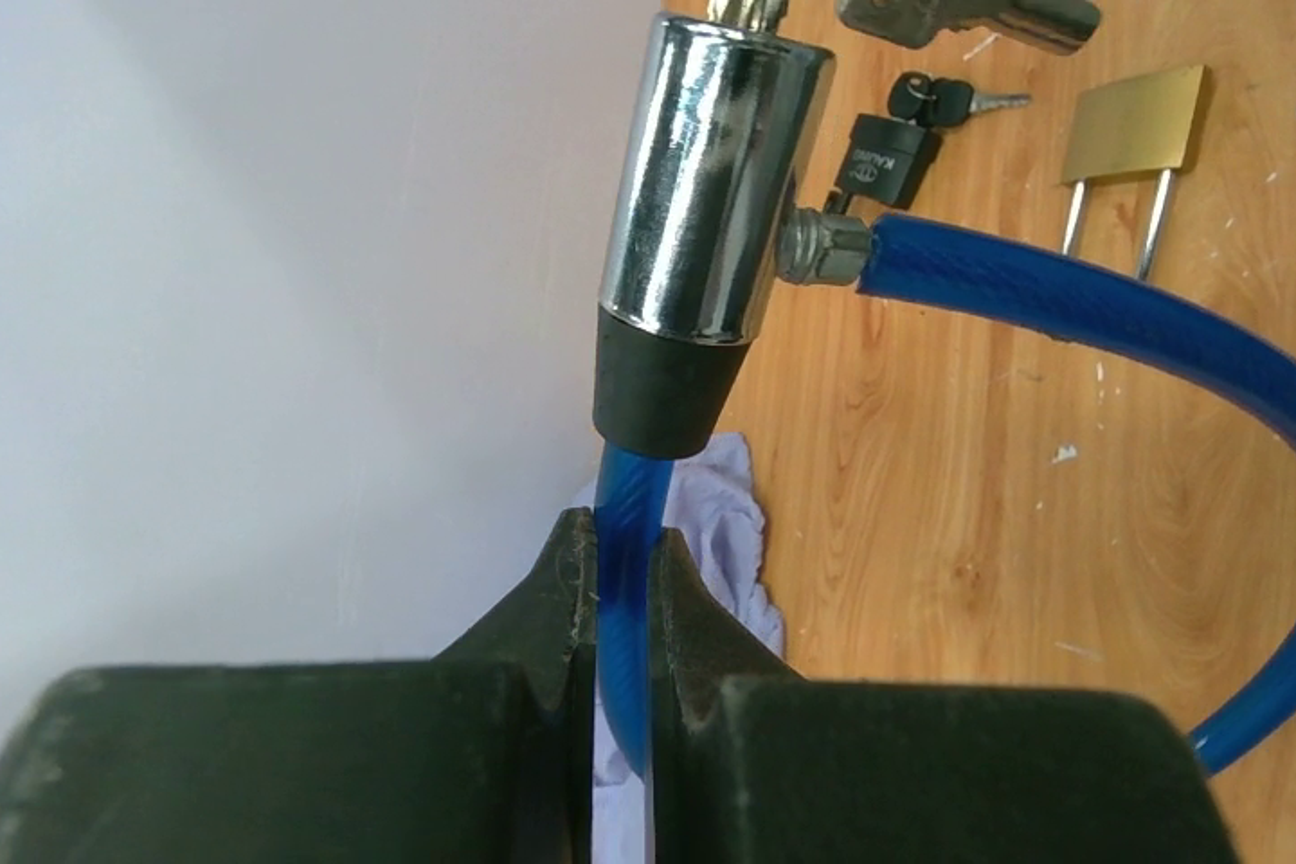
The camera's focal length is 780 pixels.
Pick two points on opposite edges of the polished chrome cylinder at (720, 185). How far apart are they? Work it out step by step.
True span ≈ 2.3 cm
Edges: (625, 165), (793, 201)
Span in the image = sqrt((793 - 625)^2 + (201 - 165)^2) = 172 px
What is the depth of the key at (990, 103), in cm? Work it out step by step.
True span ≈ 5.8 cm
Edges: (929, 103), (1028, 103)
Span in the image = 1028 - 929 = 99 px
Distance = focal length * true span / span in the image = 780 * 5.8 / 99 = 45.7 cm
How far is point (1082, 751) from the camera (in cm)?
3.3
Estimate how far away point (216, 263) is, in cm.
62.0
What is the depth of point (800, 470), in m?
0.54
